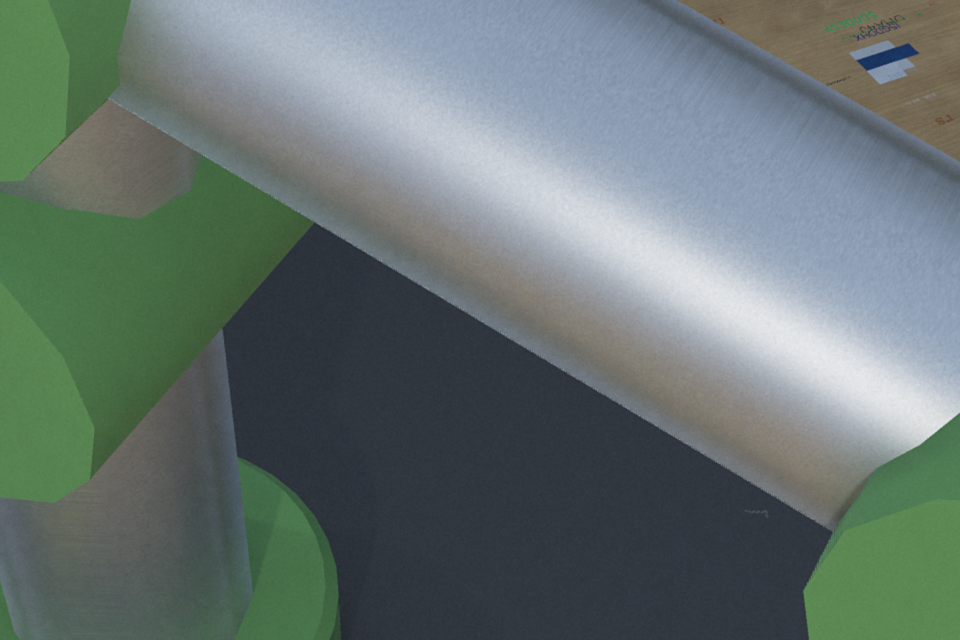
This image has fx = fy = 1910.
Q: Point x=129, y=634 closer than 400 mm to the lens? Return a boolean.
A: False
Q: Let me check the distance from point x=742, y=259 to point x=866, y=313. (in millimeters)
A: Approx. 24 mm
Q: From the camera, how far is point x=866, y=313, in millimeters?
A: Approx. 341 mm
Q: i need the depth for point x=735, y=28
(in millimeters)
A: Approx. 1933 mm
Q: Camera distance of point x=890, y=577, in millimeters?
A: Approx. 340 mm
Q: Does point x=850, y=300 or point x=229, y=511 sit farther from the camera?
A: Point x=229, y=511
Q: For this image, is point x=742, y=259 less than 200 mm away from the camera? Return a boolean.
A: False
